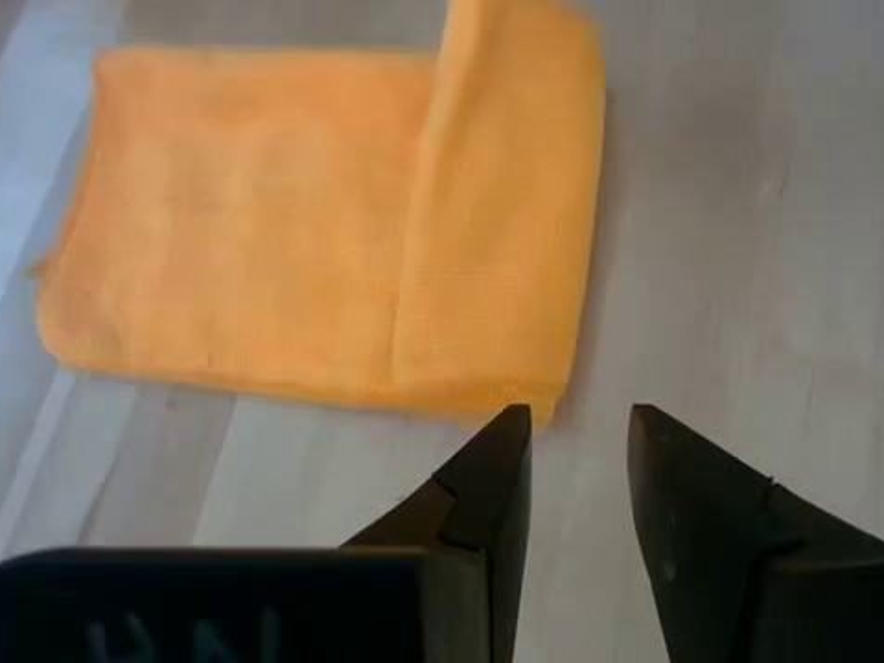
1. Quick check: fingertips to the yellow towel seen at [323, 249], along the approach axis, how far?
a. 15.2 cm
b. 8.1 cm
a
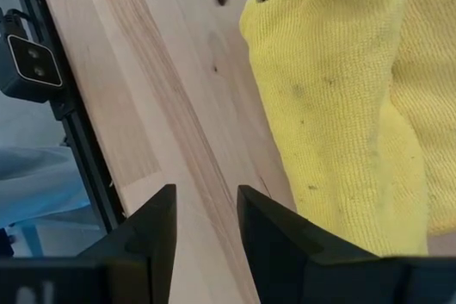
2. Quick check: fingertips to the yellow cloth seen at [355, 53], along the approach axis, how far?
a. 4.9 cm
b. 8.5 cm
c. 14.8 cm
a
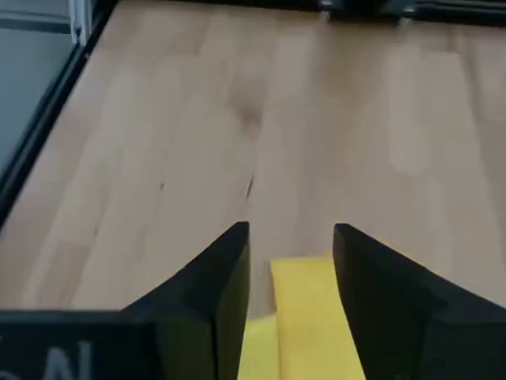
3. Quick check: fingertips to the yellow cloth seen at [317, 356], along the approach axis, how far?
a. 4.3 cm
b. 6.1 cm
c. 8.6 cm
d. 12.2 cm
d
